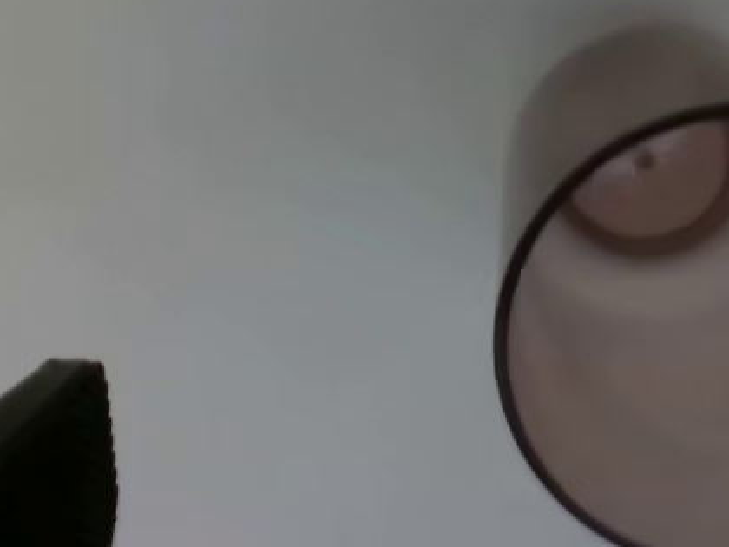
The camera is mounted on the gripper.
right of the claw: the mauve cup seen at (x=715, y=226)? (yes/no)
Yes.
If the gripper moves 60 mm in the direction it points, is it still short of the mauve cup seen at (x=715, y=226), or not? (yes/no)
Yes.
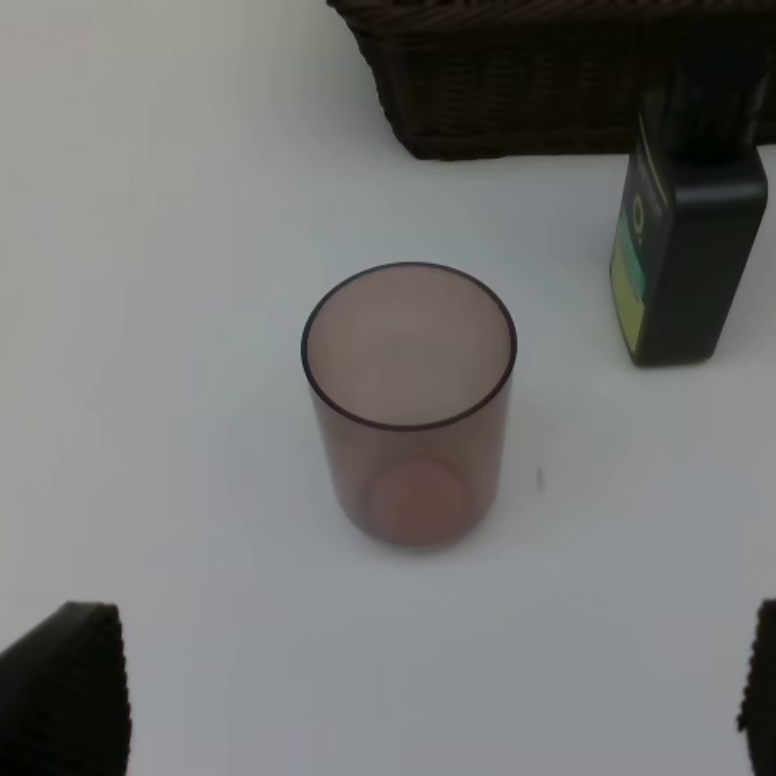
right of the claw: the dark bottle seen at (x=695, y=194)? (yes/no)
Yes.
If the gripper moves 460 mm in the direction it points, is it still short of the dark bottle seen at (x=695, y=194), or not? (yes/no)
No.
